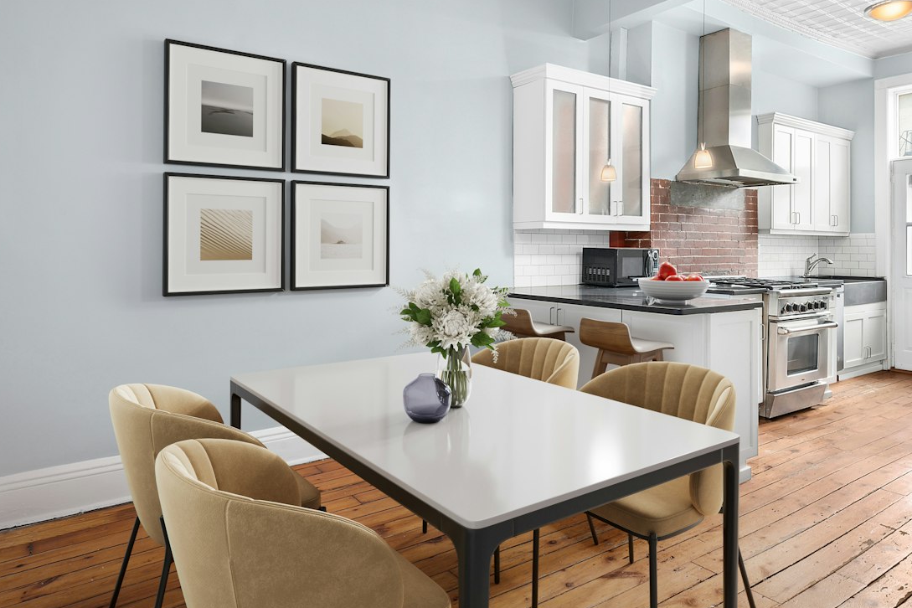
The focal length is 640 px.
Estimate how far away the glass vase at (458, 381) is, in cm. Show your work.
Endpoints: (452, 347), (458, 408)
Physical span ≈ 18.4 cm
Span in pixels = √((458 - 452)² + (408 - 347)²) = 61 px
Distance = focal length × physical span / span in pixels = 640 × 18.4 / 61 = 193.0 cm
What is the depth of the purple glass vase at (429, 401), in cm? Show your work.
Endpoints: (426, 372), (426, 424)
Physical span ≈ 13.9 cm
Span in pixels = 424 - 372 = 52 px
Distance = focal length × physical span / span in pixels = 640 × 13.9 / 52 = 171.1 cm
